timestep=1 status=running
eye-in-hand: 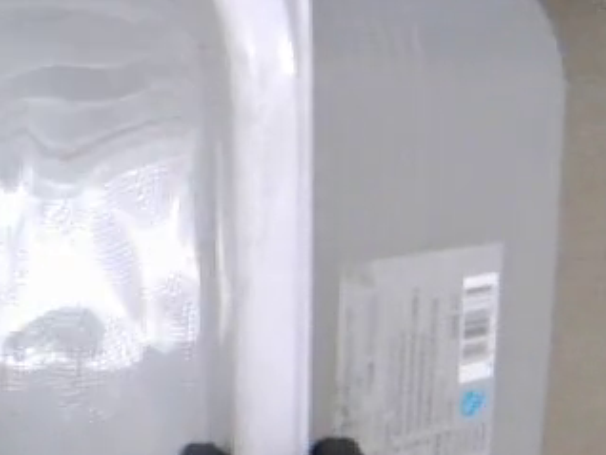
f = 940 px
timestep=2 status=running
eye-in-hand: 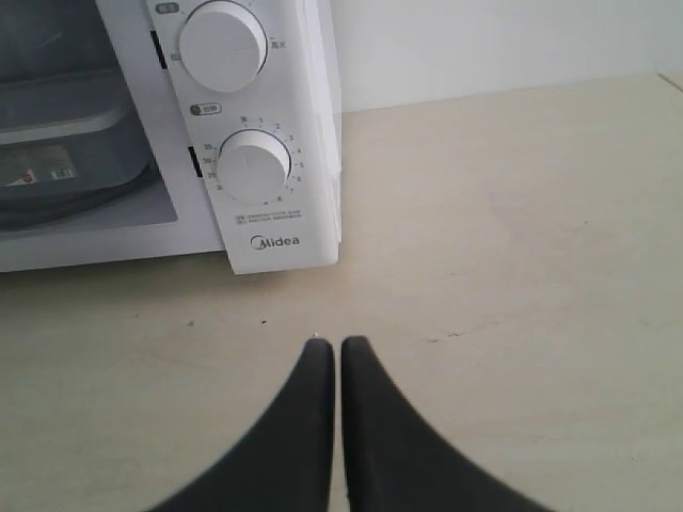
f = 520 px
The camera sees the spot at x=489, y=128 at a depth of 59.0 cm.
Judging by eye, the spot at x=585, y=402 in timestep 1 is 21.9 cm from the camera.
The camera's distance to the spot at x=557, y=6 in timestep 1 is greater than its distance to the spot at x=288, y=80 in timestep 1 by 13.6 cm.
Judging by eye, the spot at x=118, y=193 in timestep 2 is 43.4 cm from the camera.
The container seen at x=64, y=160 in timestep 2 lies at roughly 40.4 cm from the camera.
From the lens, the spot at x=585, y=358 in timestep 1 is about 22.0 cm away.
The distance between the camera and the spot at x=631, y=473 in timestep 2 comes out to 26.5 cm.
